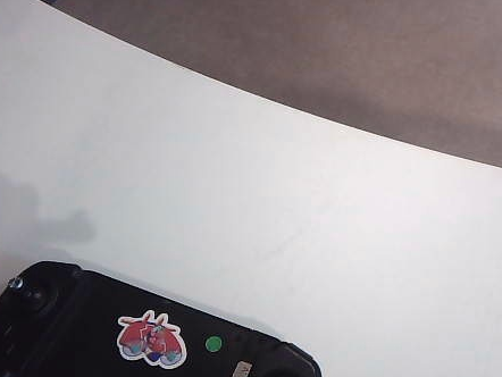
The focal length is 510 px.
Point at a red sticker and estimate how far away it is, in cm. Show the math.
Location: (151, 338)
Endpoints: (120, 330), (185, 346)
Size in the image = sqrt((185 - 120)^2 + (346 - 330)^2) = 67 px
Physical size ≈ 4.3 cm
Depth = focal length * physical size / size in the image = 510 * 4.3 / 67 = 32.7 cm
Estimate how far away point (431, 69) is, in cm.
144.5
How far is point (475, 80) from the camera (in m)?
1.418
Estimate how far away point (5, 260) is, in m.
0.388
